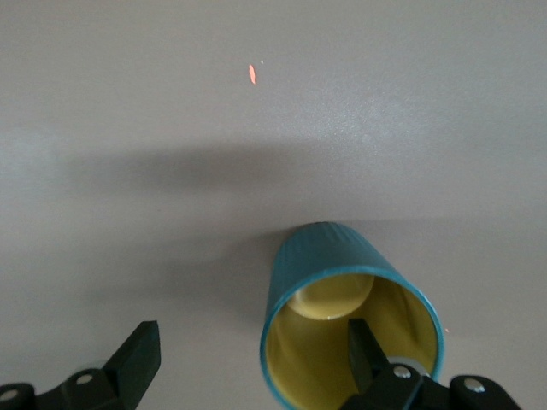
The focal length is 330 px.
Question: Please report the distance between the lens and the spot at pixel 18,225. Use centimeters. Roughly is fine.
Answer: The spot at pixel 18,225 sits about 24 centimeters away.

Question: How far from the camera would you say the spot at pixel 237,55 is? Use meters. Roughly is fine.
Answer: About 0.22 meters.

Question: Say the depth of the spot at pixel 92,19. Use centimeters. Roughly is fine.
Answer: 21 centimeters.

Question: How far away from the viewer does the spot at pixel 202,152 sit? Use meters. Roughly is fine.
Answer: Its depth is about 0.23 meters.

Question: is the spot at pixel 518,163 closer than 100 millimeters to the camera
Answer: no

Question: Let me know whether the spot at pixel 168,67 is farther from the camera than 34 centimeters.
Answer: no

